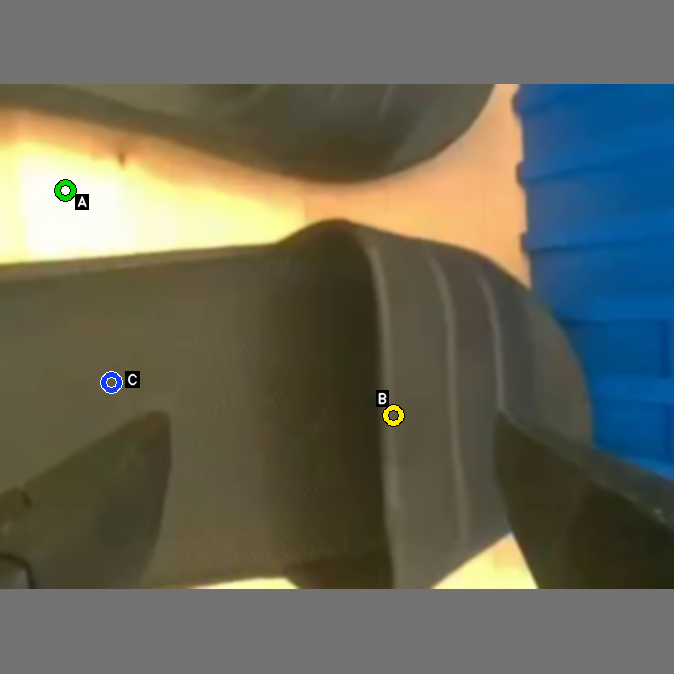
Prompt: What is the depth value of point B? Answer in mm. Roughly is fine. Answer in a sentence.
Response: I'd estimate 150 millimeters.

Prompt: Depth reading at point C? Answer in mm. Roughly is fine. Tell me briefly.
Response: Roughly 152 millimeters.

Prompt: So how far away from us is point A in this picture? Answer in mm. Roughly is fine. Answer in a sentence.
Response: That's 164 millimeters.

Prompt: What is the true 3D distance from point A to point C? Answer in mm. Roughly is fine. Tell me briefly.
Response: About 59 millimeters.

